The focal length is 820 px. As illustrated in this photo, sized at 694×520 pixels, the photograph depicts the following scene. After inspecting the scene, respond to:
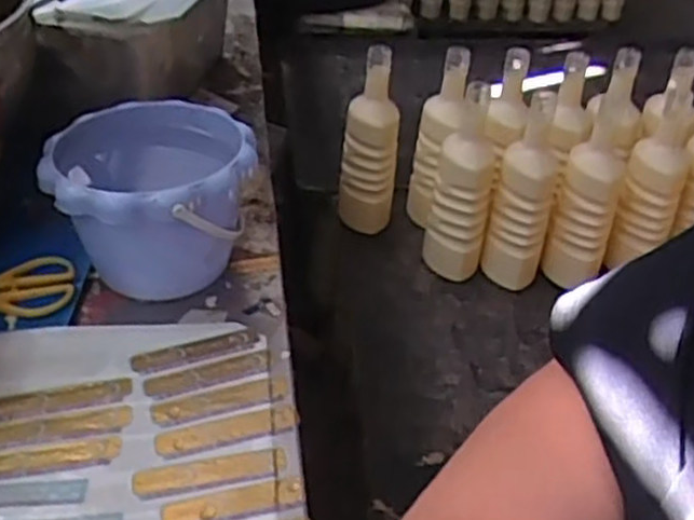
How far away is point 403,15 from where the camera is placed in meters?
2.333

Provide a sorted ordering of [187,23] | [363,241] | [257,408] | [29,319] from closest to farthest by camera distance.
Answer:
[257,408] < [29,319] < [187,23] < [363,241]

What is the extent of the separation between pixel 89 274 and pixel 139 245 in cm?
9.7

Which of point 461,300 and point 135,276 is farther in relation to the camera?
point 461,300

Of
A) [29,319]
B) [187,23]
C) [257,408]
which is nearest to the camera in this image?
[257,408]

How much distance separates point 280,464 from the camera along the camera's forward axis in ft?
1.676

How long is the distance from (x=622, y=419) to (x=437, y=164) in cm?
80.5

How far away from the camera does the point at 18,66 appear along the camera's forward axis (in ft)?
1.951

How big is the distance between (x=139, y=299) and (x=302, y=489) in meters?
0.224

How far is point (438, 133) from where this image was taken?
1121 mm

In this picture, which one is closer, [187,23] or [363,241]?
[187,23]

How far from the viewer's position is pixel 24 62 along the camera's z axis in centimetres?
61.1

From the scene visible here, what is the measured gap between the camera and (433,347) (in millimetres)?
989

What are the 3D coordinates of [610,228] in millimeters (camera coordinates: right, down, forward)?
(335, -41, 1044)

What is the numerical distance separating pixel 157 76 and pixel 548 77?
3.735 ft

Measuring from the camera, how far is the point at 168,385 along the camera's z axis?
1.846 feet

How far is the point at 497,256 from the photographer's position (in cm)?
107.2

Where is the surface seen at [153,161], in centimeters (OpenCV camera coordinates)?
(-16.4, -8.4, 69.2)

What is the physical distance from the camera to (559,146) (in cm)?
111.6

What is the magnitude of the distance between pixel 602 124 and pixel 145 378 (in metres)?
0.688

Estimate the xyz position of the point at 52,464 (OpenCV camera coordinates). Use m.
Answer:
(-0.184, 0.128, 0.509)

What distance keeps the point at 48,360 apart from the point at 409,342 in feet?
1.678

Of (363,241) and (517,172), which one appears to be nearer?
(517,172)
